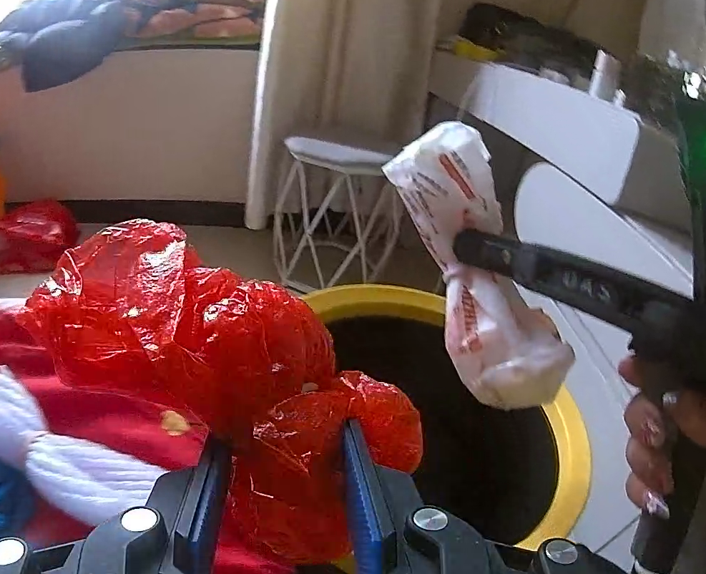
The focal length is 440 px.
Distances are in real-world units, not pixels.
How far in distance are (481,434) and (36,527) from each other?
14.47 inches

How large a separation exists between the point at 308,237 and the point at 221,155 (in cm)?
52.0

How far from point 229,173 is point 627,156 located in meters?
1.255

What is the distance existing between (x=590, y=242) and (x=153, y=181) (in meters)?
1.372

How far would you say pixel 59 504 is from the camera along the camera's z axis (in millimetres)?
158

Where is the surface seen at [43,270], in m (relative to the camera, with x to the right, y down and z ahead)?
(-0.982, -0.076, 1.163)

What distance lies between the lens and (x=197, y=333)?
109 millimetres

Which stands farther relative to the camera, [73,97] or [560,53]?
[73,97]

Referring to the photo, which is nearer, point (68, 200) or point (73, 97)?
point (73, 97)

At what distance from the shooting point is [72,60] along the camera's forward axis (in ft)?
3.474

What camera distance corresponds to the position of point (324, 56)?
1193 millimetres

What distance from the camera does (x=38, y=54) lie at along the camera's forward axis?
1.023 meters

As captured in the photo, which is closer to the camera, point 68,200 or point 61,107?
point 61,107

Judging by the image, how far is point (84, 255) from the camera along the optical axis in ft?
0.397

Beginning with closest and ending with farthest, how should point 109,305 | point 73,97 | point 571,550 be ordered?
point 571,550, point 109,305, point 73,97

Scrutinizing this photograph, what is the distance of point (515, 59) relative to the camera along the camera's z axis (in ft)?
3.602

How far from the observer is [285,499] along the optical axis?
0.363ft

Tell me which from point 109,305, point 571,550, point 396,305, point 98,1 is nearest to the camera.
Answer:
point 571,550

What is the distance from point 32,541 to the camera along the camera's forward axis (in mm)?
160

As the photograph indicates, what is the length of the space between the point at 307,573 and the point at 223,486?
0.196 m

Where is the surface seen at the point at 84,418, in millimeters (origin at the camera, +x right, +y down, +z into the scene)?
(-171, 83, 237)

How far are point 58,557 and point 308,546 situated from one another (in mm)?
73

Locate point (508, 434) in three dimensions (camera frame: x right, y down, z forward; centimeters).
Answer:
(14.4, 12.7, 36.3)
